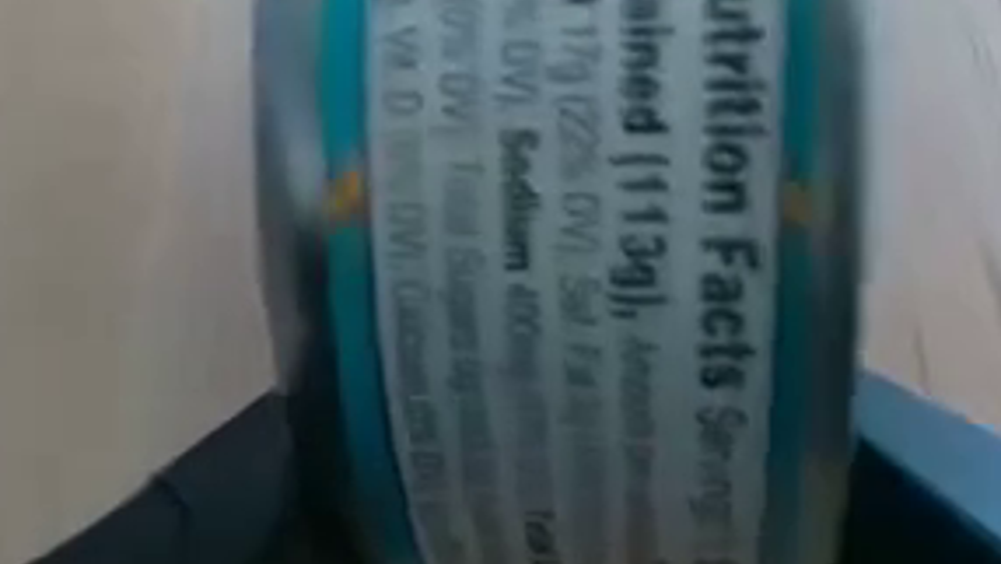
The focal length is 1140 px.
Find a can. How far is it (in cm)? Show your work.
Position in the image: (561, 138)
Opposite edges: (257, 85), (858, 107)
Apparent size = sqrt((858 - 257)^2 + (107 - 85)^2) = 601 px
Physical size: about 3.4 cm
Depth = focal length * physical size / apparent size = 1140 * 3.4 / 601 = 6.4 cm
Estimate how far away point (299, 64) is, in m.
0.066
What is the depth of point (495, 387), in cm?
6.7
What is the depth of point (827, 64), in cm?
6.1
